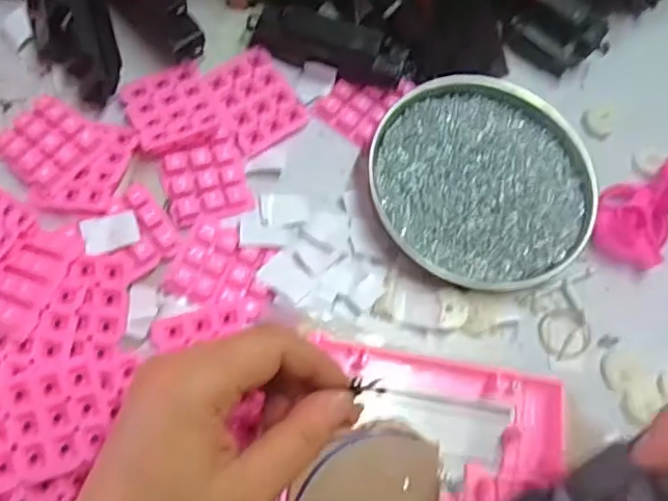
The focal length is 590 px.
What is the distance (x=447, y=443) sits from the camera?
30.0 cm

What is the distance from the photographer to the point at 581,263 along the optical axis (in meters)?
0.373

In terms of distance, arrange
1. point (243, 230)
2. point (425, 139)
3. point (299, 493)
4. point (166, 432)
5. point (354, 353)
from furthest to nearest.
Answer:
point (425, 139) → point (243, 230) → point (354, 353) → point (299, 493) → point (166, 432)

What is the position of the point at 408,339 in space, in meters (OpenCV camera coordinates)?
(0.043, 0.051, 0.347)

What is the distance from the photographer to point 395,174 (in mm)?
372

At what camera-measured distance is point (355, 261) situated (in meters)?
0.346

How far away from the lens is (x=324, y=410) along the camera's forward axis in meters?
0.238

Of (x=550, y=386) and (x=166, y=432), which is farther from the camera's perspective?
(x=550, y=386)

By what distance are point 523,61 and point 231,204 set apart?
0.230m

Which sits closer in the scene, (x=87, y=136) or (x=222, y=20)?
(x=87, y=136)

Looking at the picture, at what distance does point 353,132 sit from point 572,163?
0.137 metres

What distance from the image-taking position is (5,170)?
1.101 feet

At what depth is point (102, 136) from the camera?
0.334 metres

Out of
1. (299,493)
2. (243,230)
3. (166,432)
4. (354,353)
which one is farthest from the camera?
(243,230)

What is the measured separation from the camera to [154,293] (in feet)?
1.085

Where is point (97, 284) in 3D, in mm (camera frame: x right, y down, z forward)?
(-123, 18, 302)

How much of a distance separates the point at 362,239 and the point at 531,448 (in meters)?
0.143

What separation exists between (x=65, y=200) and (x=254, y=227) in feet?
0.352

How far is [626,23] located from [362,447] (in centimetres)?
36.7

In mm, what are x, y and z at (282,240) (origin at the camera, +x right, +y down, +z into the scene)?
(-31, -6, 349)

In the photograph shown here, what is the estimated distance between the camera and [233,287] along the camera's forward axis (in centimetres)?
33.3

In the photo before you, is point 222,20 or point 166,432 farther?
point 222,20

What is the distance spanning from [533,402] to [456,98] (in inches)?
7.68
